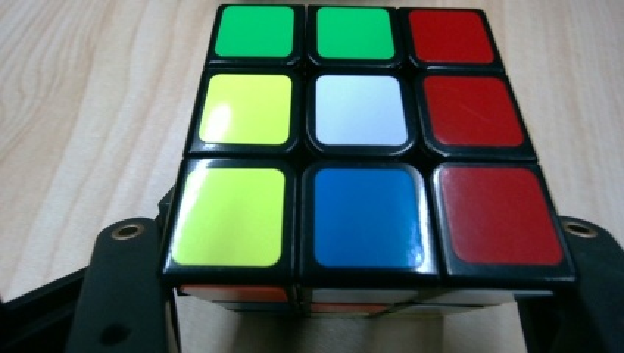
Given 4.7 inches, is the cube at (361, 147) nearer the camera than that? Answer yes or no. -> yes
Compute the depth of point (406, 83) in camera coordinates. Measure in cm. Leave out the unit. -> 6.5
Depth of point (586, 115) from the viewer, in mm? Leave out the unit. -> 124
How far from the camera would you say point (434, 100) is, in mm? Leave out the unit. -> 63
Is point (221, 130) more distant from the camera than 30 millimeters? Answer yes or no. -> yes
